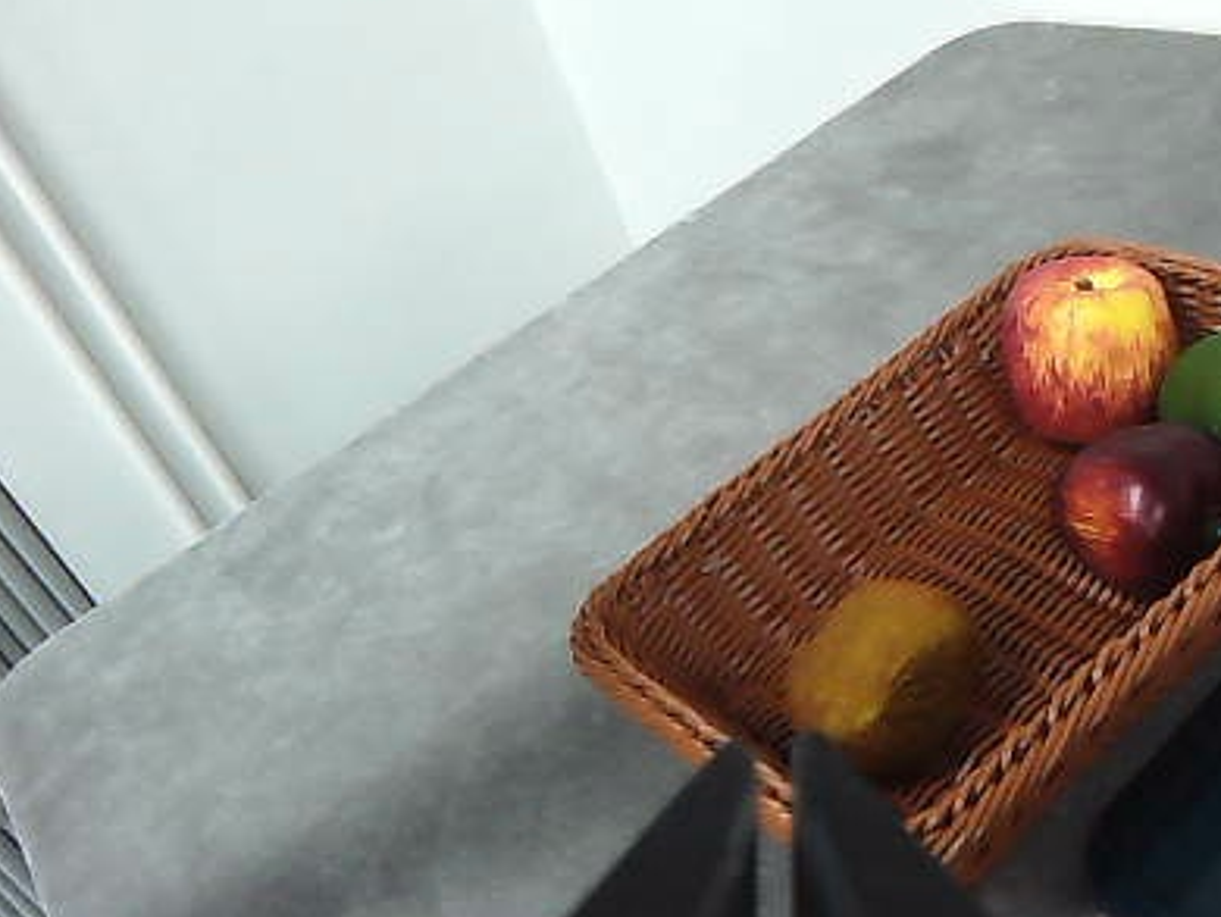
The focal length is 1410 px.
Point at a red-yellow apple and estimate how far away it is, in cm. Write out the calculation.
Location: (1087, 342)
Opposite edges: (1005, 372), (1171, 317)
Size in pixels = √((1171 - 1005)² + (372 - 317)²) = 175 px
Actual size ≈ 6.7 cm
Distance from the camera = focal length · actual size / size in pixels = 1410 · 6.7 / 175 = 54.0 cm
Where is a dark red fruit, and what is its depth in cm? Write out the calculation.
Location: (1150, 502)
Opposite edges: (1084, 555), (1216, 439)
Size in pixels = √((1216 - 1084)² + (555 - 439)²) = 176 px
Actual size ≈ 6.0 cm
Distance from the camera = focal length · actual size / size in pixels = 1410 · 6.0 / 176 = 48.1 cm
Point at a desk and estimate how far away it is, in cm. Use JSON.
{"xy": [370, 702], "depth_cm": 61.3}
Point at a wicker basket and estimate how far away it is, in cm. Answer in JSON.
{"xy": [774, 549], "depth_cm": 55.6}
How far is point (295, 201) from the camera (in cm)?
141.2
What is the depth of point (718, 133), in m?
1.365
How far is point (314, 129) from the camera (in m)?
1.396
